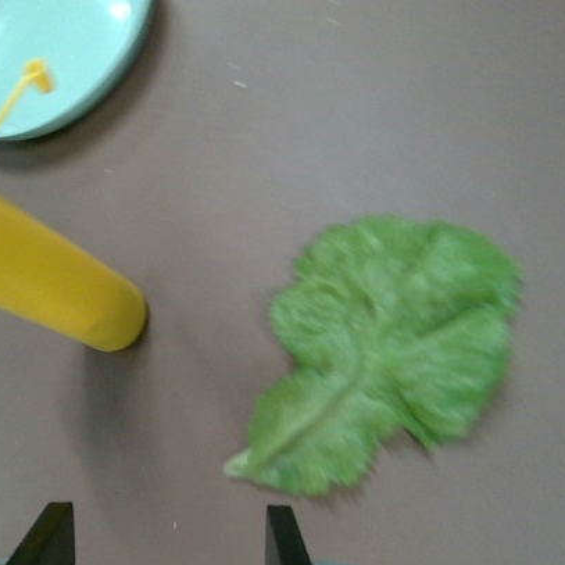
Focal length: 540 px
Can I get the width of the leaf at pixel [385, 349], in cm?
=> 10.1 cm
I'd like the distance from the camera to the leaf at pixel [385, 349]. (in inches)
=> 10.5 in
